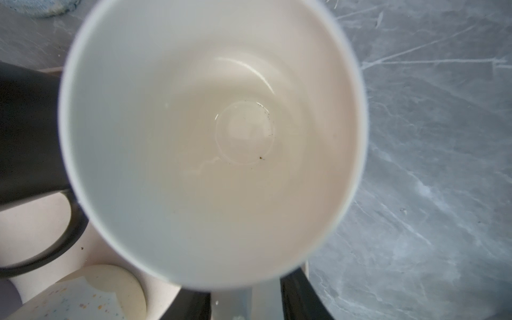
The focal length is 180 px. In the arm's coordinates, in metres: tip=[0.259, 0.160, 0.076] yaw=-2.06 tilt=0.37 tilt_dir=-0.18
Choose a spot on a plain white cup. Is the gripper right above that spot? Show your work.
Plain white cup: pixel (212, 252)
Spot straight below the gripper: (256, 206)
Gap right in the image ~ -0.008 m
Gap up in the image ~ 0.023 m (as if seen from straight overhead; perspective puts the point's pixel below the landing spot)
Image right, in the arm's axes = (cos(yaw), sin(yaw)) = (cos(-2.06), sin(-2.06)) = (-0.470, -0.883)
Image up, in the arm's axes = (-sin(yaw), cos(yaw)) = (0.883, -0.470)
Move = gap right * image right + gap up * image up = -0.008 * (-0.470, -0.883) + 0.023 * (0.883, -0.470) = (0.024, -0.004) m
New position = tip + move = (0.259, 0.160) + (0.024, -0.004) = (0.283, 0.156) m
Distance to move = sqrt(0.024**2 + (-0.004)**2) = 0.024 m
Lined up (within 0.02 m)? 0.024 >= 0.02, so no
